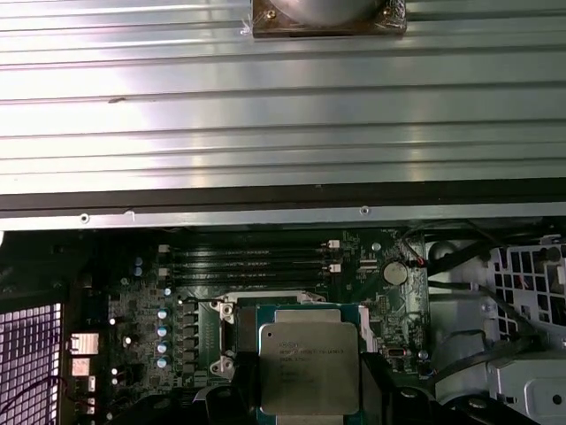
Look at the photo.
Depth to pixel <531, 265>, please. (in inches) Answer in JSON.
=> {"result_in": 10.5}
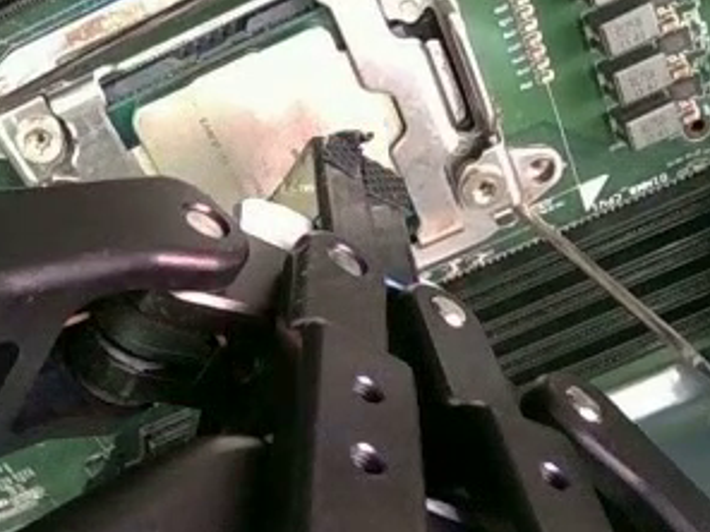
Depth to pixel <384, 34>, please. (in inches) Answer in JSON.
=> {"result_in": 6.4}
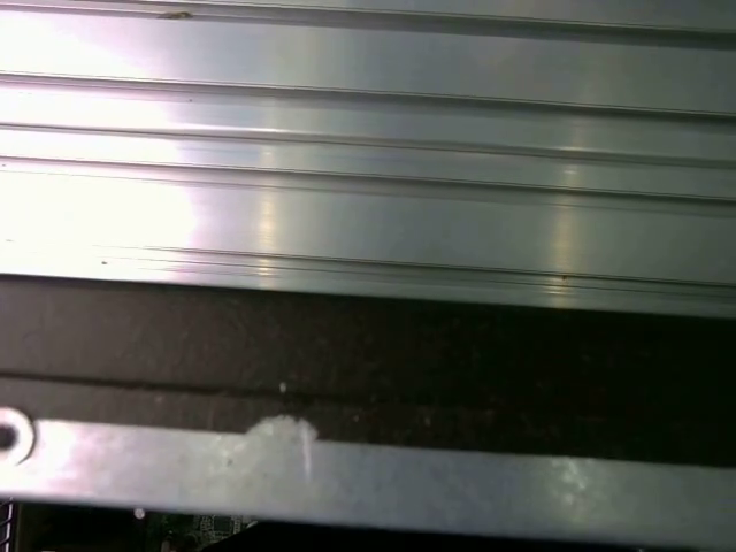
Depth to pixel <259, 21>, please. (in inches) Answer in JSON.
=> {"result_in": 8.2}
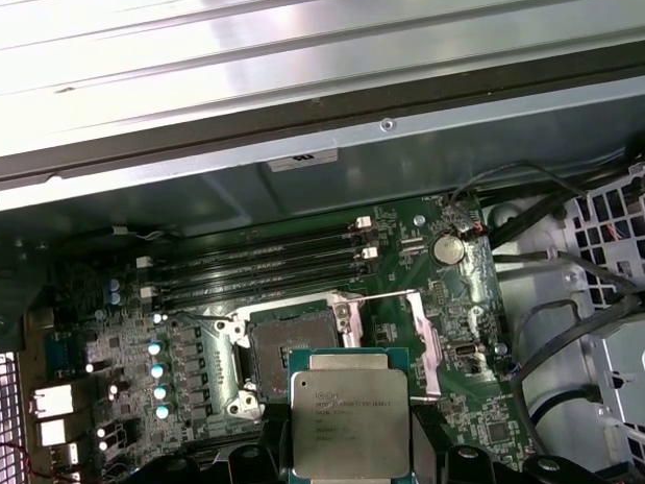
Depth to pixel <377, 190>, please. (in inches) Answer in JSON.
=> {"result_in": 9.7}
